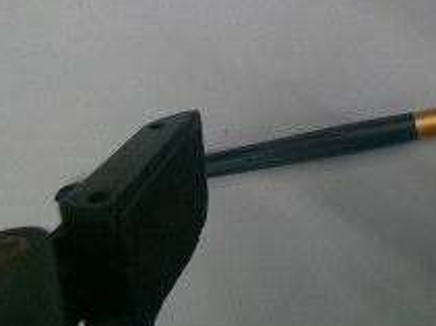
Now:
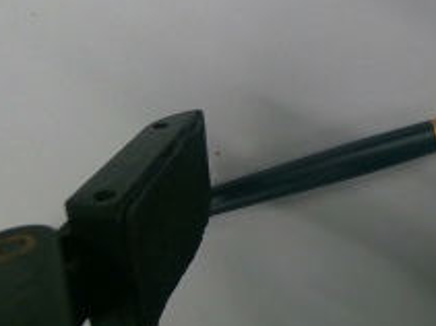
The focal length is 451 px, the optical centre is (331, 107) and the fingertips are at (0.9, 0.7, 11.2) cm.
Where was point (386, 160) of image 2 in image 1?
[372, 142]
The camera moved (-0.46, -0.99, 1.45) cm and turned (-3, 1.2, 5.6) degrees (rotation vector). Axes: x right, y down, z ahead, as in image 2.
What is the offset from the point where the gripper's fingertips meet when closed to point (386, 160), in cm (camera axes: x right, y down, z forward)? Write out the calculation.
In image 1: (372, 142)
Lens distortion: small
Without the rotation = (372, 142) rotated by (3, -1.2, -5.6) degrees = (364, 115)
Parallax in y = 115 − 160 = -45 px
Pixels from centre = 115 − 107 = 8 px
Depth = (focal length × move down − pixels from centre × move ahead) ÷ parallax = (451 × (-0.99) − 8 × 1.45) ÷ (-45) = (-446.49 − 11.6) ÷ (-45) = -458.09 ÷ (-45) = 10.2 cm
Right of the camera = (x − centre x) × depth ÷ focal length = (386 − 331) × 10.2 ÷ 451 = 1.2 cm
Down from the camera = (y − centre y) × depth ÷ focal length = (160 − 107) × 10.2 ÷ 451 = 1.2 cm
From the fingertips = (right, down, depth) − fingertips = (1.2, 1.2, 10.2) − (0.9, 0.7, 11.2) = (0.3, 0.5, -1.0) cm
Between the fingers? yes
